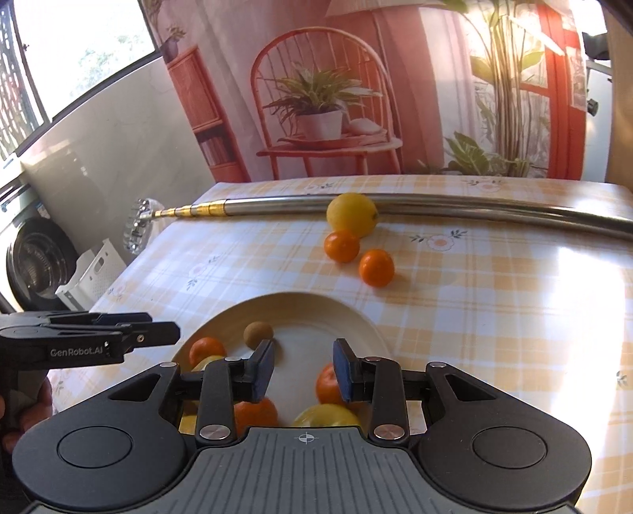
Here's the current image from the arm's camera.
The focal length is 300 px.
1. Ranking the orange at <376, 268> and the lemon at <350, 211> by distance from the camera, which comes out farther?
The lemon.
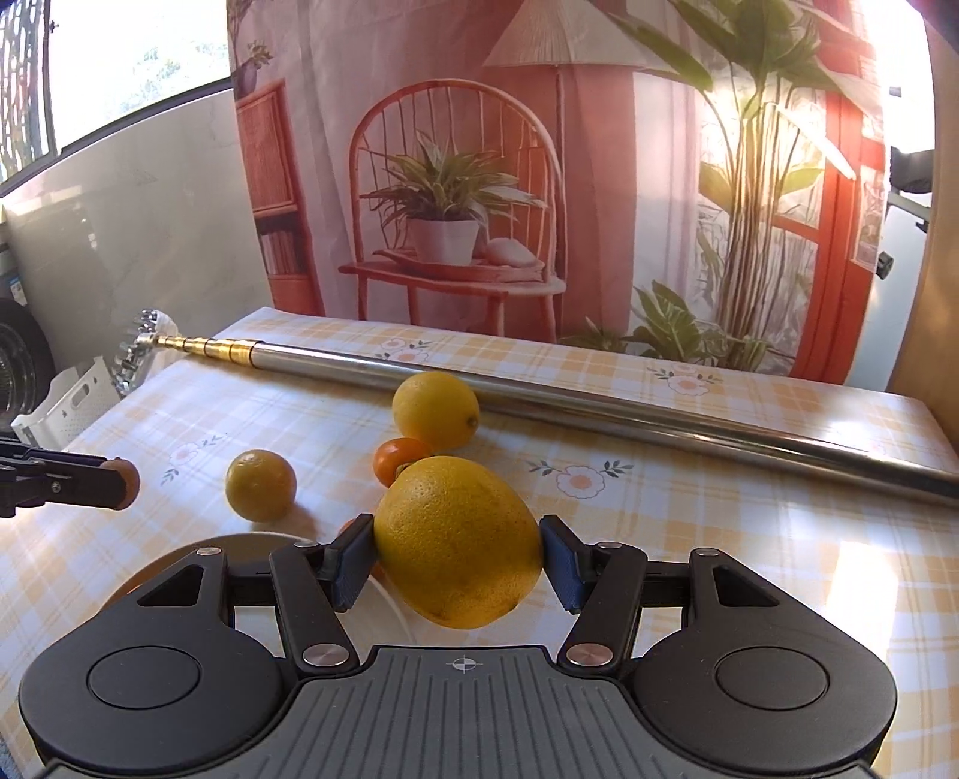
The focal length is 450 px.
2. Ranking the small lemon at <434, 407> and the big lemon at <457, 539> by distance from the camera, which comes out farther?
The small lemon.
